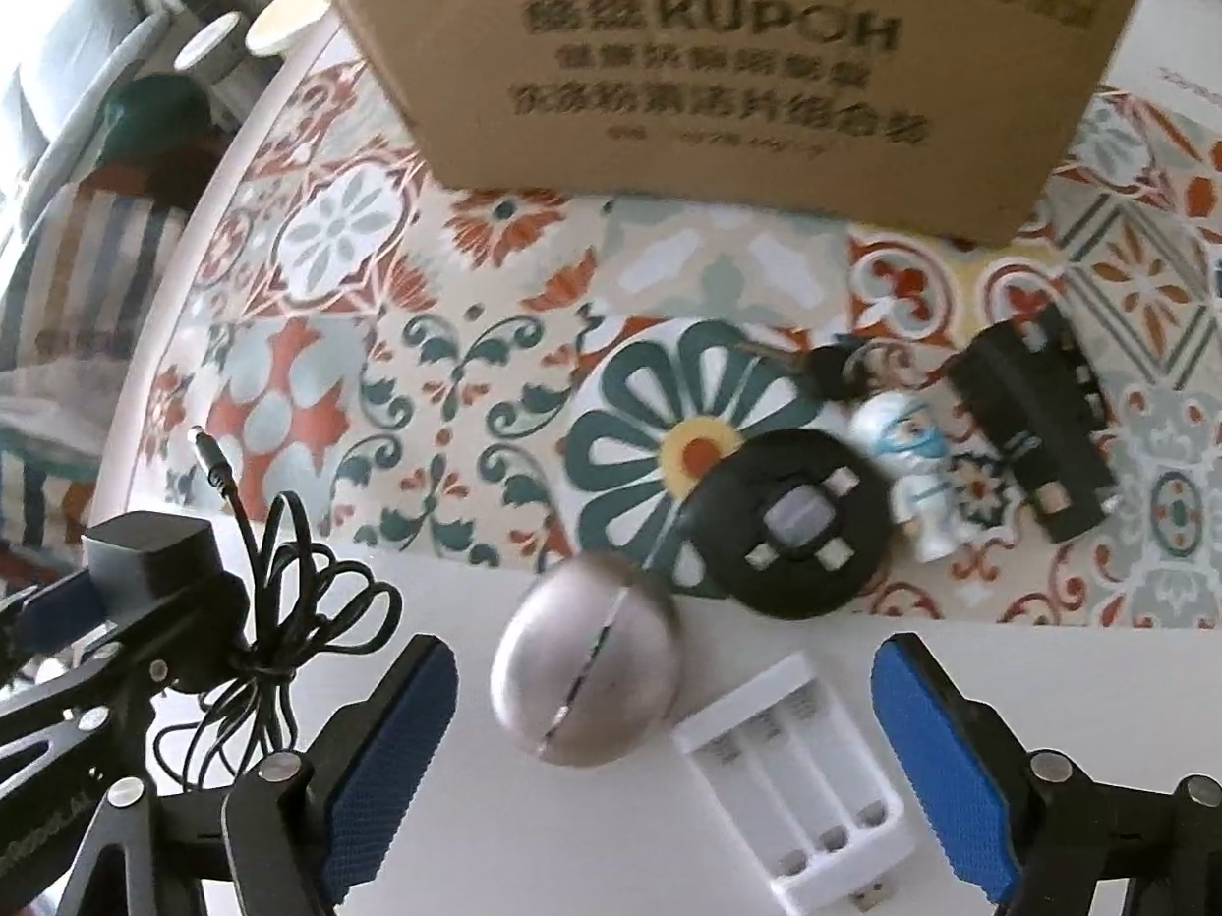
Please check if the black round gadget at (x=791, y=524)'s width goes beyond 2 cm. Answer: yes
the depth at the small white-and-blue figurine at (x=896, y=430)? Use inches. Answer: I'd estimate 6.3 in.
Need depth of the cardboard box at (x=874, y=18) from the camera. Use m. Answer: 0.114 m or so.
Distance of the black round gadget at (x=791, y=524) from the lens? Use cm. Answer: Close to 15.7 cm.
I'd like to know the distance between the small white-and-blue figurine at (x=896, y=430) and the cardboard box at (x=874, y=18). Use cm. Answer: About 11.5 cm apart.
